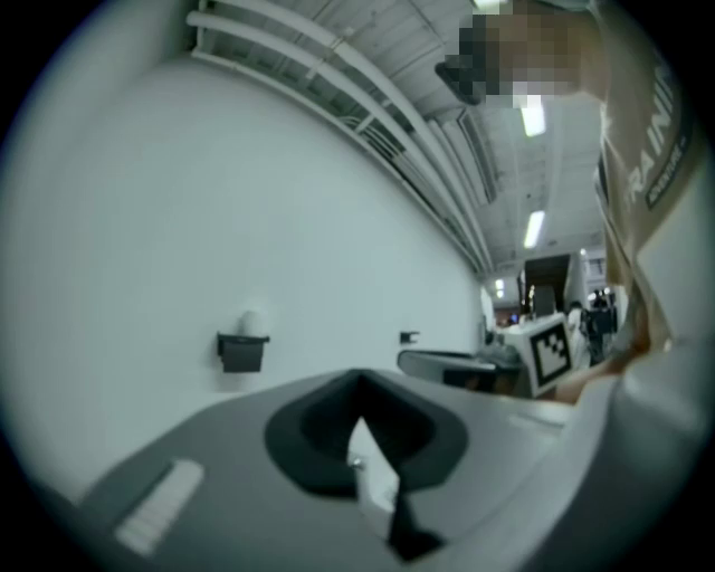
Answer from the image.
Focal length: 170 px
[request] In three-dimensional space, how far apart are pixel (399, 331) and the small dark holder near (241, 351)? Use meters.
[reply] 1.055 meters.
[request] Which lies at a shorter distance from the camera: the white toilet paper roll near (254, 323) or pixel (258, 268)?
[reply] The white toilet paper roll near (254, 323).
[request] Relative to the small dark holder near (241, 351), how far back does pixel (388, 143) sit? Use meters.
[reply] 0.699 meters.
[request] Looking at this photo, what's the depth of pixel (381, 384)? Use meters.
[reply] 0.083 meters.
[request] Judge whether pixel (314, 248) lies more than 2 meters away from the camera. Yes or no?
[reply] No.
